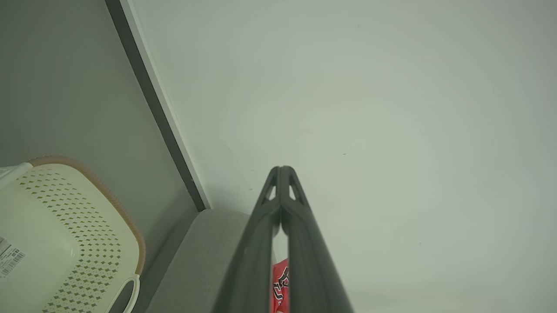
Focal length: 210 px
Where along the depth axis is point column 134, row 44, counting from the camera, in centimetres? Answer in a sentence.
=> In this image, the depth of point column 134, row 44 is roughly 51.4 centimetres.
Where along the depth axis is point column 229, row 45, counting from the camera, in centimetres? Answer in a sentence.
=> In this image, the depth of point column 229, row 45 is roughly 51.3 centimetres.
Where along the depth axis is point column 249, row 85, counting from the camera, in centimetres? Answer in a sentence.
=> In this image, the depth of point column 249, row 85 is roughly 55.5 centimetres.
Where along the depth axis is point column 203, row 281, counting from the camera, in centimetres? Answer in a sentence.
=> In this image, the depth of point column 203, row 281 is roughly 52.6 centimetres.
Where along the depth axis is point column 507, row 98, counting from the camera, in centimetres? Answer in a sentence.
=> In this image, the depth of point column 507, row 98 is roughly 44.8 centimetres.
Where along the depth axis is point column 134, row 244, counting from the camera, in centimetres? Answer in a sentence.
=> In this image, the depth of point column 134, row 244 is roughly 39.5 centimetres.
